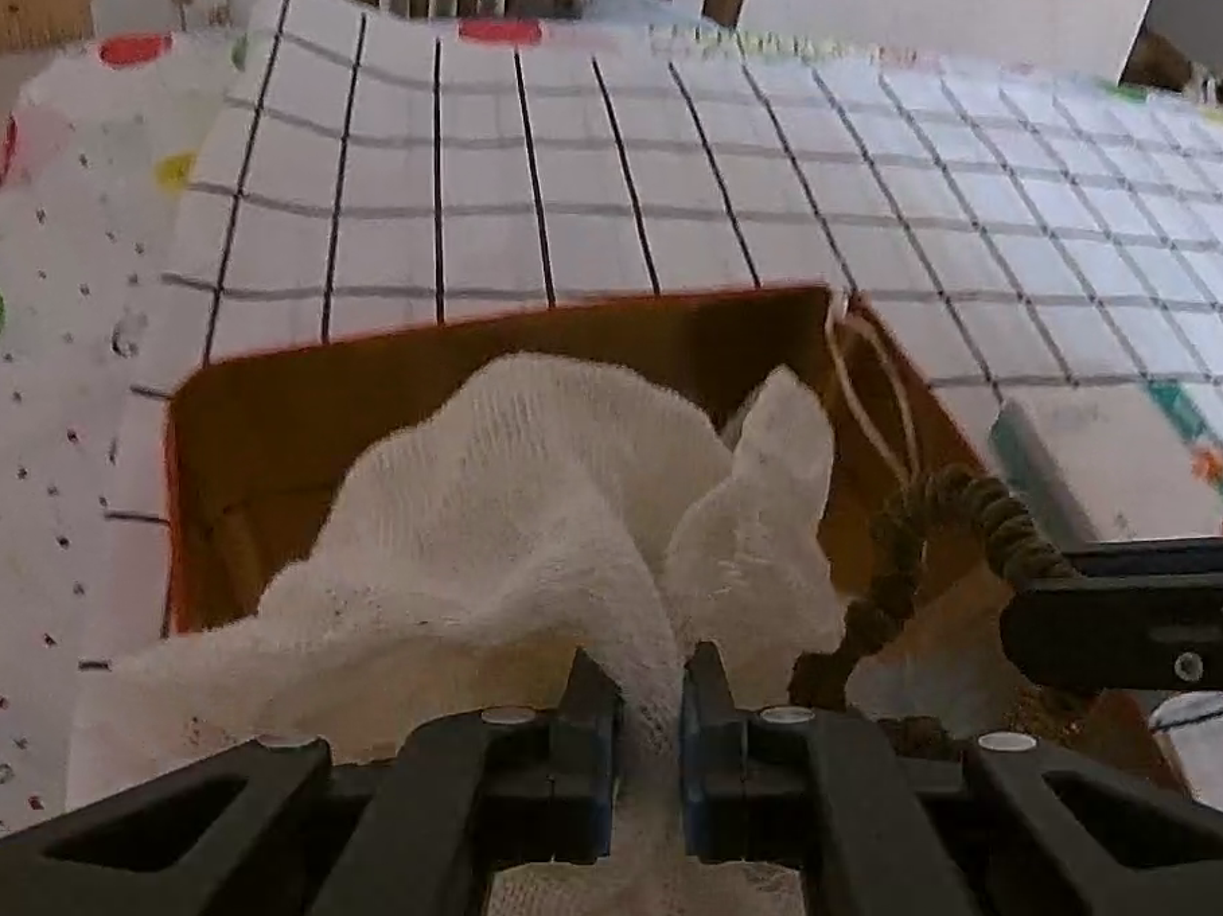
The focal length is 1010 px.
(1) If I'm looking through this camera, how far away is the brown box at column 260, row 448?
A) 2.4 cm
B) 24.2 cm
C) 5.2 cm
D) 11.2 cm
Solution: B
